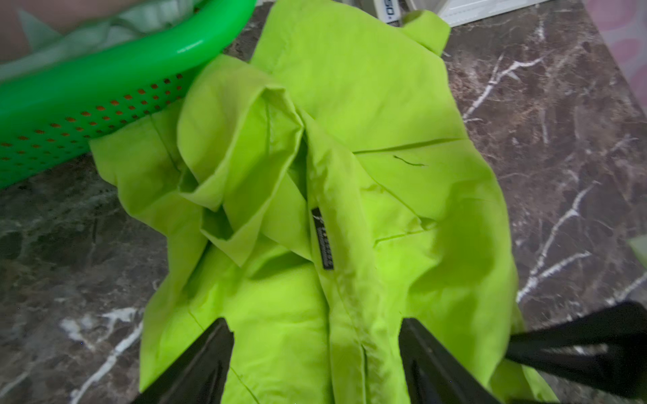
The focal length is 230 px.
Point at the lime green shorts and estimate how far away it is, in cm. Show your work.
Pixel: (385, 104)
Endpoints: (167, 251), (498, 184)
Size in the image = sqrt((498 - 167)^2 + (251 - 184)^2) = 338 px
Real size: about 24.7 cm
Depth = focal length * real size / size in the image = 230 * 24.7 / 338 = 16.8 cm
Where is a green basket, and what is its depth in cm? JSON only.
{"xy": [88, 91], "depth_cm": 9.0}
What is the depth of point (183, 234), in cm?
15.0
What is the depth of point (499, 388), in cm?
17.6
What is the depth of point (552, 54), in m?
0.286
